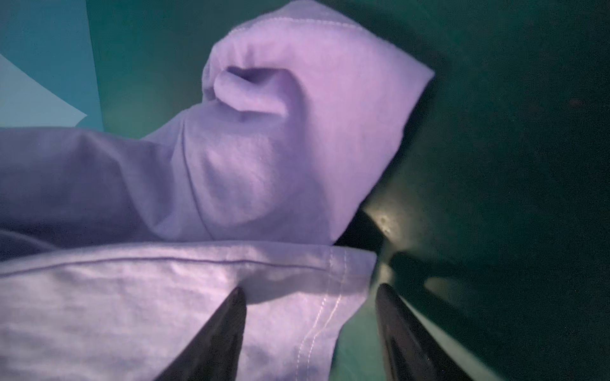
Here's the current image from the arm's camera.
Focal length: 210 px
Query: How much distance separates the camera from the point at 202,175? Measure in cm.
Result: Around 10.5 centimetres.
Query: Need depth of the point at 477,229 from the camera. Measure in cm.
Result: Around 7.5 centimetres.
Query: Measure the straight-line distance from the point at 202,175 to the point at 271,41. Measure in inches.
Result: Around 2.6 inches.
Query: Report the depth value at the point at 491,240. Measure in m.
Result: Around 0.073 metres.
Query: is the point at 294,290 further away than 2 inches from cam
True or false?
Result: True.
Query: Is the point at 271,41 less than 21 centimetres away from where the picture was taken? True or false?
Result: True.
